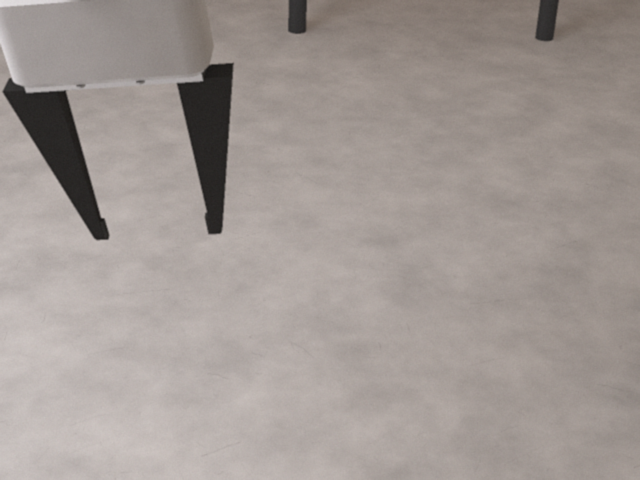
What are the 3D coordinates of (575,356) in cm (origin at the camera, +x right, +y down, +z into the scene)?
(22.1, 10.1, 91.9)

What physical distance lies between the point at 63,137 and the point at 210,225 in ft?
0.35

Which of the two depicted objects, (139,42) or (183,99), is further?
(183,99)

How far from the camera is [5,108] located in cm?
134.5

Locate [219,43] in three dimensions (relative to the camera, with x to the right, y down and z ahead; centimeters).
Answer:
(-14.9, -29.1, 157.3)

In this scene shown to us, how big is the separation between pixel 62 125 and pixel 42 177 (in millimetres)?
584

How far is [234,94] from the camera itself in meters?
1.41

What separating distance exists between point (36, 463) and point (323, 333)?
275mm

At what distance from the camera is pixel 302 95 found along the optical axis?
1.41 meters

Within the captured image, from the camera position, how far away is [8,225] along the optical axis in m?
1.09

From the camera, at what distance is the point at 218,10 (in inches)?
67.18

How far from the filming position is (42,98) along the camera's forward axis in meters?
0.61

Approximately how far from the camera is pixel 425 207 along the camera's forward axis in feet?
3.77

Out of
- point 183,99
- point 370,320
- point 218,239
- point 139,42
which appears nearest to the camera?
point 139,42

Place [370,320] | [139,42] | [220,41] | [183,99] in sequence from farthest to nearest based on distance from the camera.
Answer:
1. [220,41]
2. [370,320]
3. [183,99]
4. [139,42]

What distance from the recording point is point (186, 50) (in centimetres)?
57.0

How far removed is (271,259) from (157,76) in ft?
1.57

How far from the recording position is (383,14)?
1.71 metres

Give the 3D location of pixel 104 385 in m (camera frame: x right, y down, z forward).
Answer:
(-0.176, 0.119, 0.866)

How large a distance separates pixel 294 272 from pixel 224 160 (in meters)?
0.40

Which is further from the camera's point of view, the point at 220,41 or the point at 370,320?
the point at 220,41

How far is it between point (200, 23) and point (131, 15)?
0.04m
